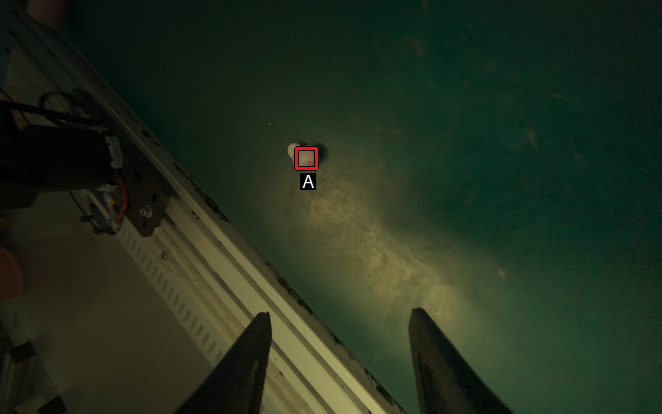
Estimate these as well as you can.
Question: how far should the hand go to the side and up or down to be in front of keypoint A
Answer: 1.8 centimetres left and 2.8 centimetres up, roughly.

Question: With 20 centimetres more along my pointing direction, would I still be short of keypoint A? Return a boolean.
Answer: False

